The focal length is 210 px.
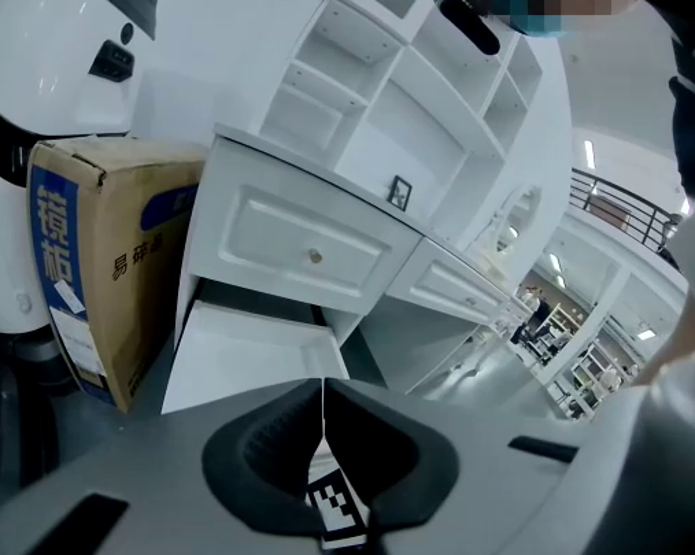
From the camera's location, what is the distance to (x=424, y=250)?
42.7 cm

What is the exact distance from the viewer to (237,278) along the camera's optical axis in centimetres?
32.5

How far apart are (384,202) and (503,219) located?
61.09 inches

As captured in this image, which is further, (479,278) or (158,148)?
(479,278)

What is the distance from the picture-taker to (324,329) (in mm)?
538

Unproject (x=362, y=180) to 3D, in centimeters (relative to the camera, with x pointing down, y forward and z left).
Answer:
(-45.4, 91.6, -7.7)

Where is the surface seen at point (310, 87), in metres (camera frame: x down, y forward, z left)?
(-0.644, 0.540, 0.106)

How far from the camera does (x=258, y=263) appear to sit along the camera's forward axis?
1.073 ft

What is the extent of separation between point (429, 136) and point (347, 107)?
51.3cm

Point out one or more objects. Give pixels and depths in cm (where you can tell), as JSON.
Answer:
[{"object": "brown box", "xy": [89, 273]}, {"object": "white cabinet", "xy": [309, 226], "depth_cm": 32.0}]

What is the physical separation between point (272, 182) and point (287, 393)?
272 mm

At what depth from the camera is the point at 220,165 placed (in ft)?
0.736

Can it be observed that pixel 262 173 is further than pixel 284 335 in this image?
No

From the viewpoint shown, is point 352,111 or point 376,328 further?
point 376,328

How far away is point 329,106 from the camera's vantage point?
669 mm

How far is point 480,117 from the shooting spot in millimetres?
665

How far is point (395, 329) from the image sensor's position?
1.163m

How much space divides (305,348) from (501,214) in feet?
5.461
